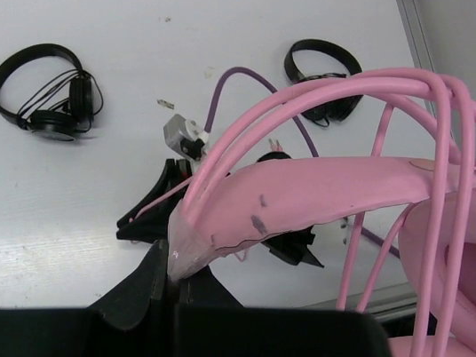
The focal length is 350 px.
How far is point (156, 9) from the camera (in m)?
0.636
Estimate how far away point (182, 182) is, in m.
0.399
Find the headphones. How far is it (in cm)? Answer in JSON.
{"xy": [50, 123], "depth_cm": 50.5}
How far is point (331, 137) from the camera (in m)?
0.669
